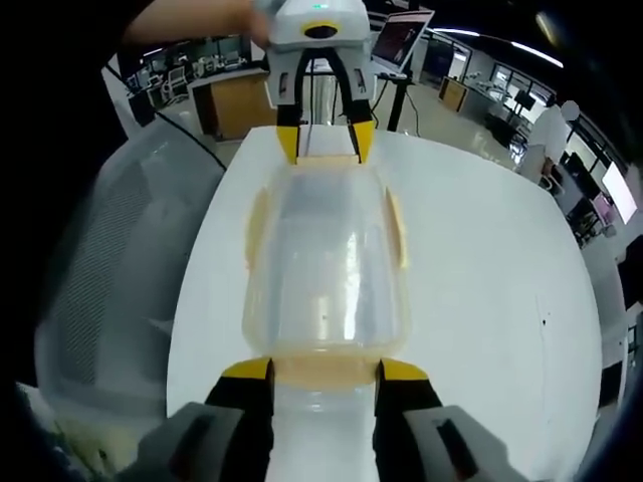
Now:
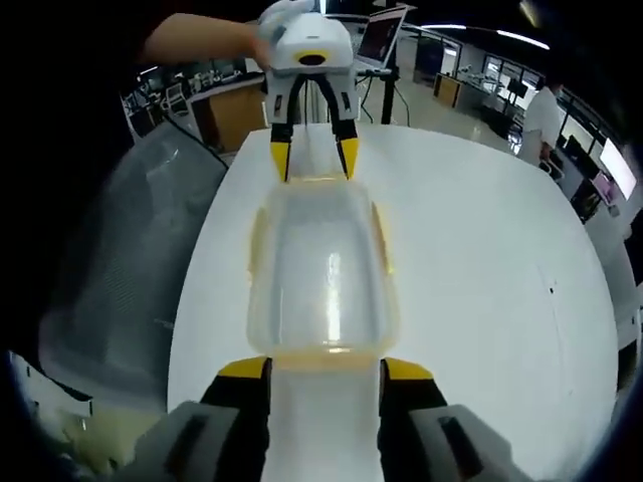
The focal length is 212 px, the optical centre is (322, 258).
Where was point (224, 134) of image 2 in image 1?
[224, 122]
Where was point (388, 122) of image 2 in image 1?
[394, 129]
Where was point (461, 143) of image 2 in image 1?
[467, 155]
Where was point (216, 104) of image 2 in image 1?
[217, 91]
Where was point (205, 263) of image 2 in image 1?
[205, 272]
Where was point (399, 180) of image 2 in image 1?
[404, 194]
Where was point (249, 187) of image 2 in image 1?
[251, 190]
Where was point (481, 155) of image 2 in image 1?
[486, 169]
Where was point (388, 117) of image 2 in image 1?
[395, 124]
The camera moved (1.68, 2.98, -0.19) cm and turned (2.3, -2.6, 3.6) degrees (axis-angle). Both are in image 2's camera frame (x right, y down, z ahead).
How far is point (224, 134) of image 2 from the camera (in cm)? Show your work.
Match in image 1: (224, 122)
Lens distortion: too large to triangulate
Depth by eye ≈ 164.6 cm
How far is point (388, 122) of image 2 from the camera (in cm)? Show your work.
Match in image 1: (394, 129)
Lens distortion: too large to triangulate
Depth by eye ≈ 68.0 cm
